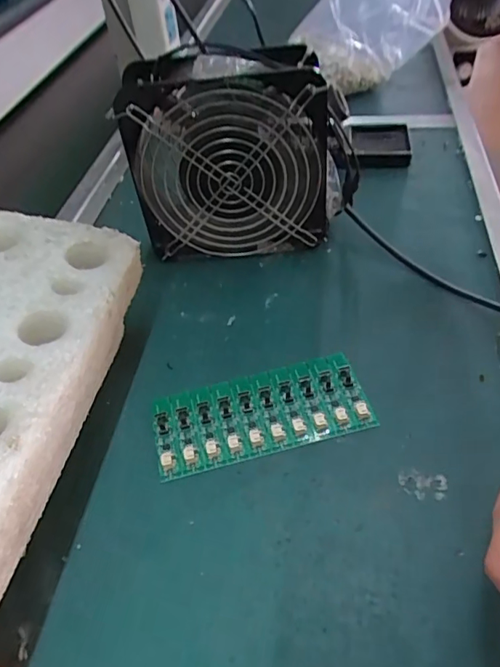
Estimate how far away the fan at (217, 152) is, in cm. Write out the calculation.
Edge pixels: (109, 117), (327, 117)
Actual span: about 17.7 cm
Span in pixels = 327 - 109 = 218 px
Focal length: about 510 px
Depth = focal length * actual span / span in pixels = 510 * 17.7 / 218 = 41.4 cm
